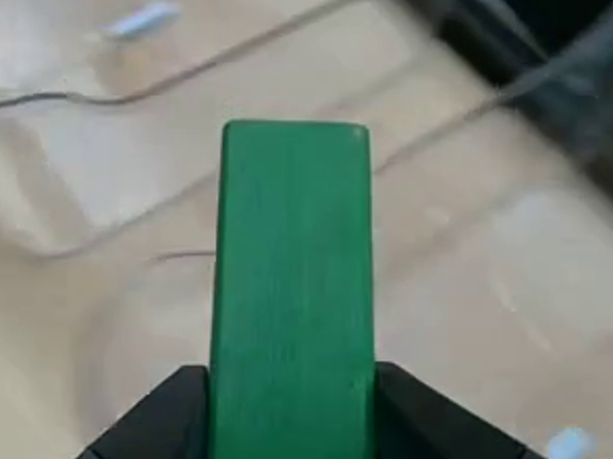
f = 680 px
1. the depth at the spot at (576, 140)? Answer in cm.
The camera is separated from the spot at (576, 140) by 32.7 cm.
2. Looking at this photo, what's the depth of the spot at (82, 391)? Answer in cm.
From the viewpoint of this photo, the spot at (82, 391) is 23.9 cm away.
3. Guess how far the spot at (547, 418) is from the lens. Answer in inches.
In this image, the depth of the spot at (547, 418) is roughly 10.4 in.
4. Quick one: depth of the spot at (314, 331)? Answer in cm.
The depth of the spot at (314, 331) is 9.8 cm.
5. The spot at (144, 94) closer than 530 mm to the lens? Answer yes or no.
yes
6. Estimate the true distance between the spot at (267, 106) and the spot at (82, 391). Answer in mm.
The distance separating the spot at (267, 106) and the spot at (82, 391) is roughly 153 mm.
